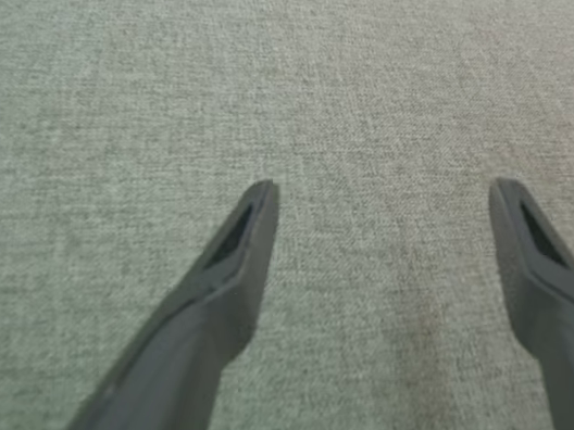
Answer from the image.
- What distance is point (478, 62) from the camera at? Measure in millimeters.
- 182 mm
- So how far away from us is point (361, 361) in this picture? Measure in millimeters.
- 119 mm
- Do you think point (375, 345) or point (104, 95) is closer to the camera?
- point (375, 345)
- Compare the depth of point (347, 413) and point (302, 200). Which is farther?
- point (302, 200)
